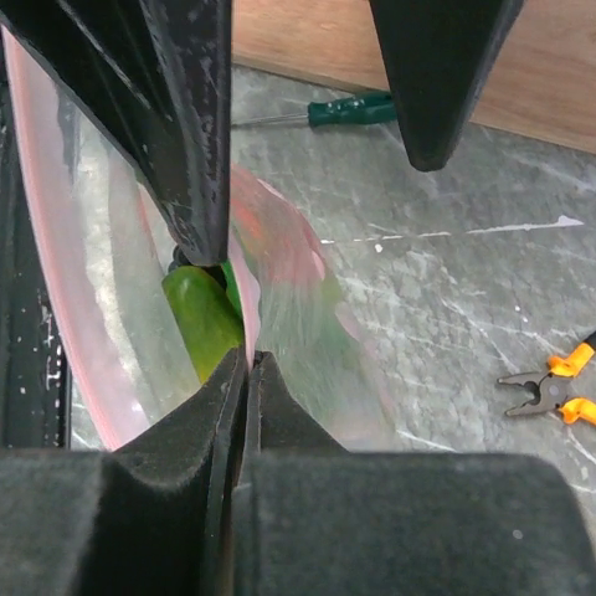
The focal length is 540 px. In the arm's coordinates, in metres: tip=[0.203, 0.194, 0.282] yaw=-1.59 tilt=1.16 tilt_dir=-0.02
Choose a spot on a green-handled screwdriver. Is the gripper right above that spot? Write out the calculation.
Green-handled screwdriver: pixel (368, 108)
Spot straight below the gripper: (267, 421)
Error right in the picture ≈ 0.087 m
Error up in the picture ≈ 0.263 m
Picture right, in the arm's axes = (cos(yaw), sin(yaw)) = (cos(-1.59), sin(-1.59)) = (-0.019, -1.000)
Picture up, in the arm's axes = (-sin(yaw), cos(yaw)) = (1.000, -0.019)
Move = error right × picture right + error up × picture up = 0.087 × (-0.019, -1.000) + 0.263 × (1.000, -0.019) = (0.261, -0.092) m
Goal = tip + move = (0.203, 0.194) + (0.261, -0.092) = (0.464, 0.102) m
Length of the move = √(0.261² + (-0.092)²) = 0.277 m
Lined up (within 0.02 m)? 0.277 ≥ 0.02, so no
